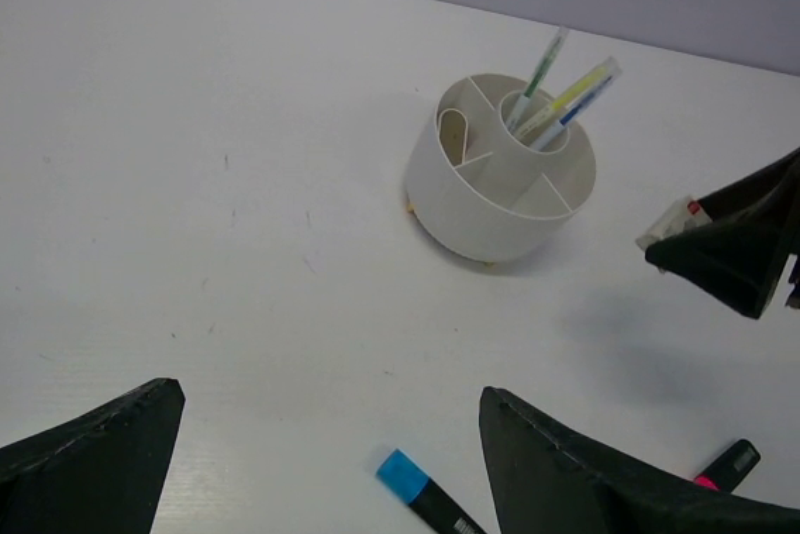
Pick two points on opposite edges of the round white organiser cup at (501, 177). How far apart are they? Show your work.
Actual size ≈ 13.2 cm
Edge pixels: (428, 121), (561, 223)
Size in the image = √((561 − 428)² + (223 − 121)²) = 168 px
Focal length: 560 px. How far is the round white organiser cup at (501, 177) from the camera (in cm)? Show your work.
Distance from the camera = focal length × actual size / size in the image = 560 × 13.2 / 168 = 44.0 cm
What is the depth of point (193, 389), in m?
0.403
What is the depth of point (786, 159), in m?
0.328
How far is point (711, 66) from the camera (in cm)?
73.2
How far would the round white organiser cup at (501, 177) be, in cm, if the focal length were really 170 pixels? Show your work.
Distance from the camera = focal length × actual size / size in the image = 170 × 13.2 / 168 = 13.4 cm
